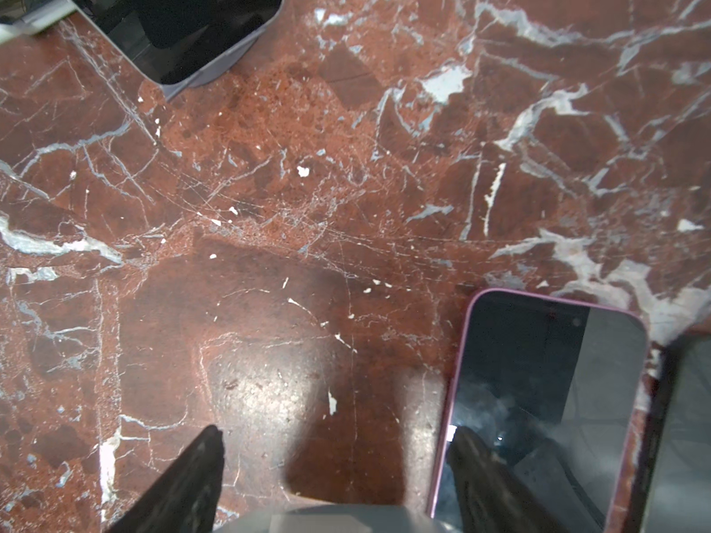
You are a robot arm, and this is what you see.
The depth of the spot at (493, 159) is 15 cm.
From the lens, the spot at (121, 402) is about 16 cm away.
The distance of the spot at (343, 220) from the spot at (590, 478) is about 15 cm.
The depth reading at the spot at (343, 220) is 15 cm.
